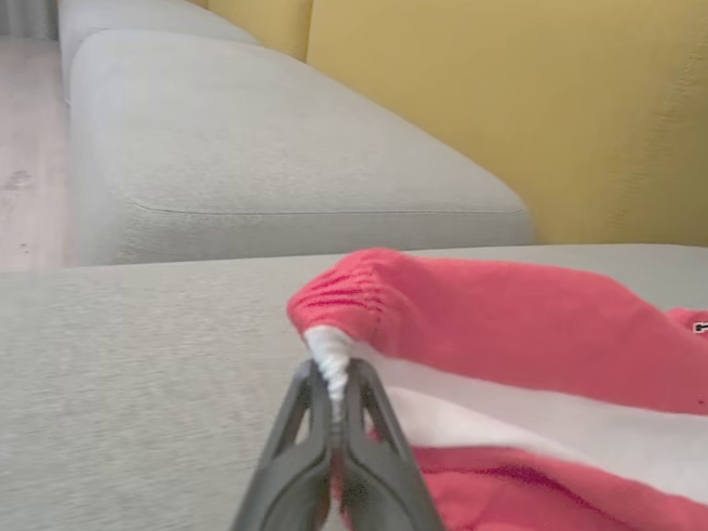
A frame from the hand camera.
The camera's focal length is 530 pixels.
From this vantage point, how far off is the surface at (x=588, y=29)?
Depth: 747 millimetres.
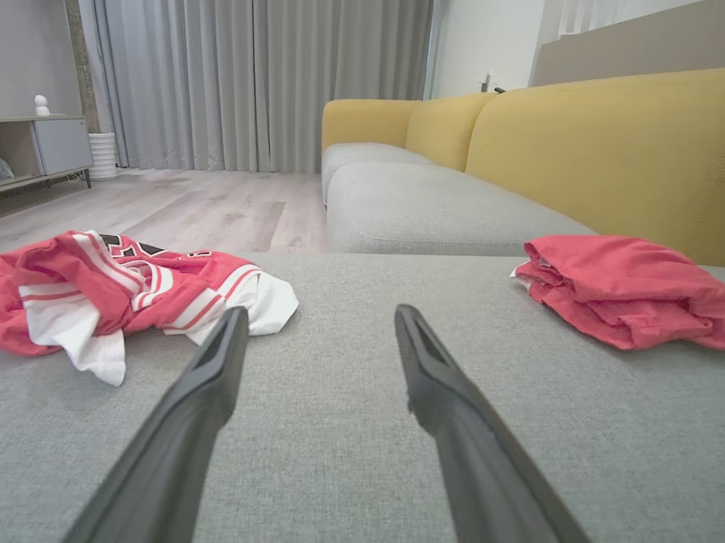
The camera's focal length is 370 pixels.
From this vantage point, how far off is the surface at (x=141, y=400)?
Depth: 219 millimetres.
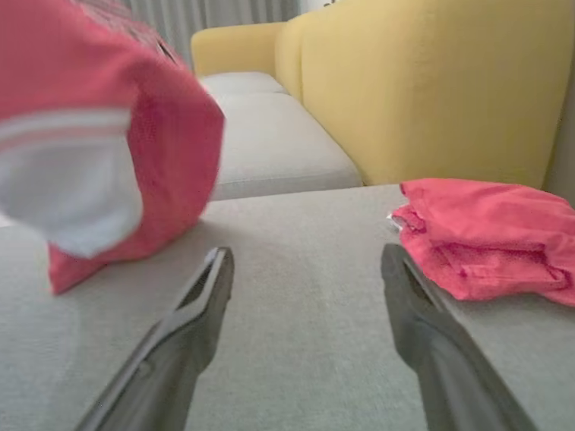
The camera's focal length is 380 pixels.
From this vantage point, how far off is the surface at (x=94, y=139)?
Depth: 223 millimetres.
